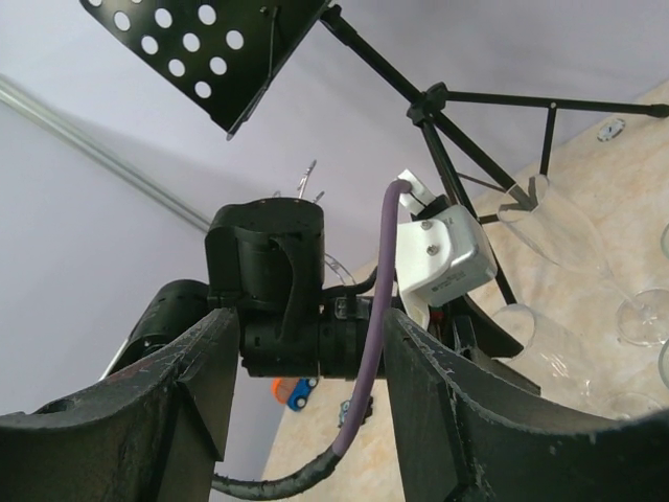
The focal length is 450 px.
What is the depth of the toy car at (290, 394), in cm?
96.2
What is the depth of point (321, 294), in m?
0.285
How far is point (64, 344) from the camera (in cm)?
87.4
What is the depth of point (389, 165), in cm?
90.1
